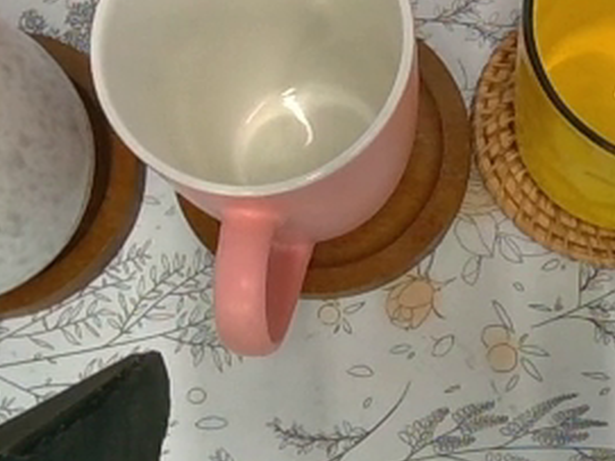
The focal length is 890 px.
Prompt: Which is the closer of the two, pixel x=91, y=432 or pixel x=146, y=119?
Response: pixel x=91, y=432

Prompt: Q: distance between pixel x=334, y=71 and pixel x=380, y=216 (centimeters)?
Response: 5.3

Prompt: How far back from the lens is pixel x=380, y=216 (centimeters)?
Response: 31.5

Prompt: At what distance from the camera does pixel x=548, y=298 appear (centimeters)?
Response: 31.0

Prompt: Where along the depth axis is pixel x=64, y=230, counting from the camera (centimeters)?
Response: 30.3

Prompt: What distance is pixel x=273, y=455 from the camera at (centimeters)?
Response: 31.2

Prompt: Tell me the distance from the viewpoint to pixel x=334, y=71. (in centimeters)
Response: 30.9

